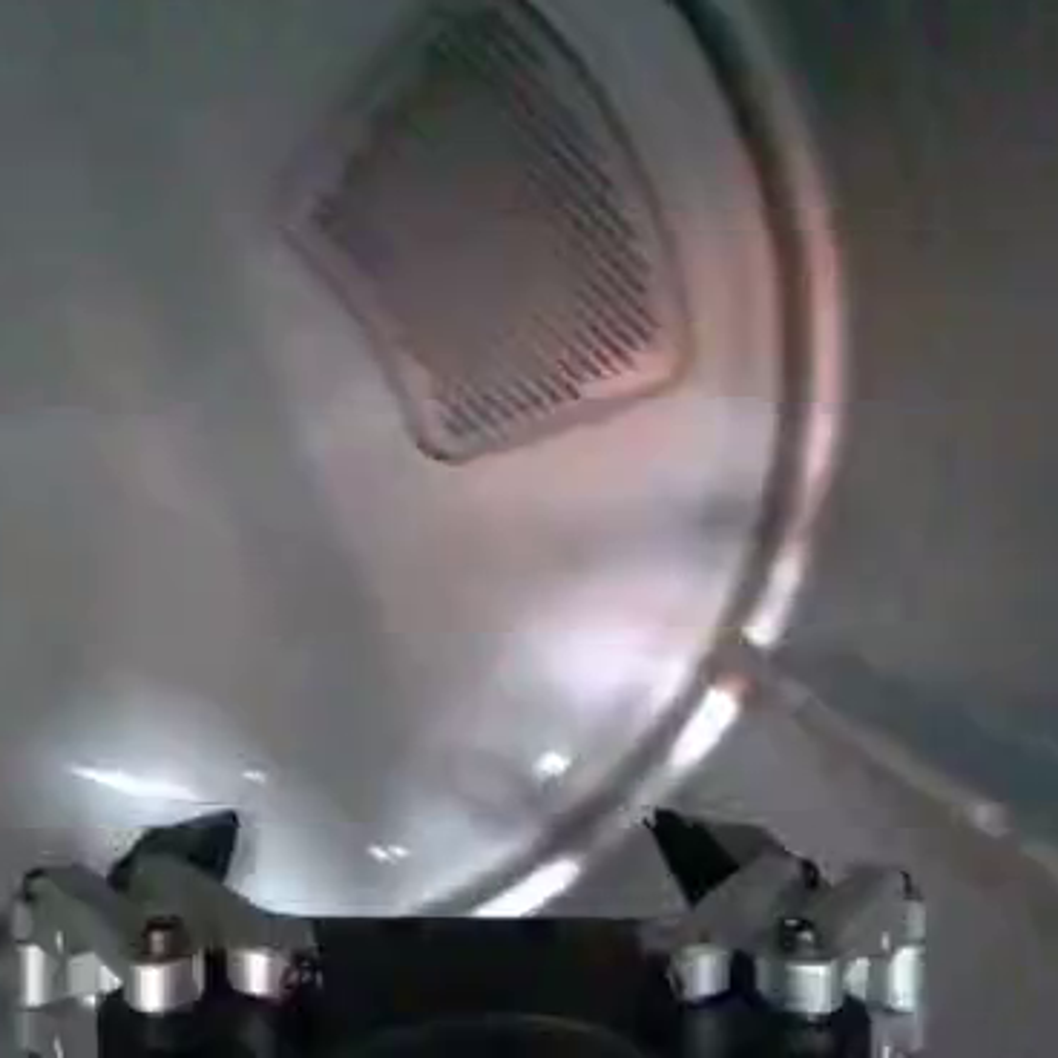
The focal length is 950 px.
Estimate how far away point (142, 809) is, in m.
0.54
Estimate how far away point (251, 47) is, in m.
0.44
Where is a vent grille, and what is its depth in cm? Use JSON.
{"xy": [495, 245], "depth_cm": 48.9}
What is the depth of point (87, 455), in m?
0.50
